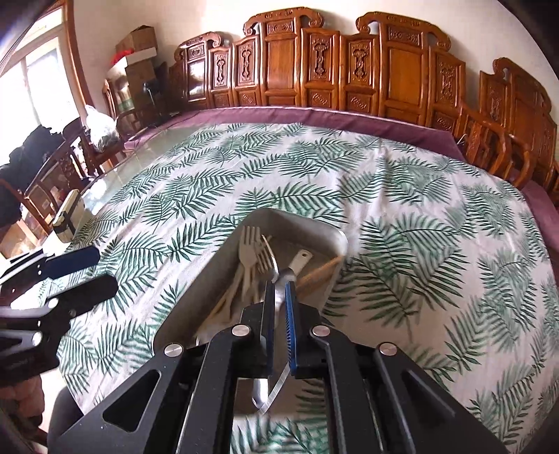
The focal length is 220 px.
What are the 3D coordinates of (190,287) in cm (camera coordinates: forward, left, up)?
(19.6, 8.6, -5.1)

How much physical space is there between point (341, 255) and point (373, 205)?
0.152 m

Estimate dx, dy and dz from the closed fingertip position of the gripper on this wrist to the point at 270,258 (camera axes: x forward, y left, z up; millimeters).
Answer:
(124, 10, 10)

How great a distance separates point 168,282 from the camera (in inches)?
10.40

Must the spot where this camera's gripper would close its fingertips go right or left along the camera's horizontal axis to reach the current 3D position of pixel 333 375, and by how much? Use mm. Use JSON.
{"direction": "right", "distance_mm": 17}

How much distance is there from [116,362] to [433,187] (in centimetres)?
60.1

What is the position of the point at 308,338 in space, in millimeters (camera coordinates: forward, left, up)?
(80, -12, -41)

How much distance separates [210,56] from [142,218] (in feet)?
4.781

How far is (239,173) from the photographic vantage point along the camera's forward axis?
42.0cm

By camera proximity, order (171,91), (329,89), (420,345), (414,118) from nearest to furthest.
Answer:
(420,345)
(414,118)
(329,89)
(171,91)

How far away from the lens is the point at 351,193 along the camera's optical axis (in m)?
0.344

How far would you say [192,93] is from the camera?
4.357 ft

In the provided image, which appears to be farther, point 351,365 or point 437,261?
point 437,261

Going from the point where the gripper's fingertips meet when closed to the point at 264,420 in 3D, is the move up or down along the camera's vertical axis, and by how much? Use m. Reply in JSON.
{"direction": "down", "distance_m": 0.139}

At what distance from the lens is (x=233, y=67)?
3.567 ft

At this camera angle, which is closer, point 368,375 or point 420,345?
point 368,375

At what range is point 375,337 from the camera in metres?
0.191

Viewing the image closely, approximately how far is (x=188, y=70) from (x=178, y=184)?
1518 millimetres

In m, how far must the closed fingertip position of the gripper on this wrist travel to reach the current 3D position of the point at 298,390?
0.119

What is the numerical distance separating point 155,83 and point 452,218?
1944 mm

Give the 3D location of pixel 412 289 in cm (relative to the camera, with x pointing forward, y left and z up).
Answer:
(21.9, -16.3, -6.5)

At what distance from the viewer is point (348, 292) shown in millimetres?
231

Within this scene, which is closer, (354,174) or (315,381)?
(315,381)

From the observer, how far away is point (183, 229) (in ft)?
1.080

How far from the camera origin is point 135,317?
9.04 inches

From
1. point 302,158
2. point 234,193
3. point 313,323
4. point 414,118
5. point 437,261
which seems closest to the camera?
point 313,323
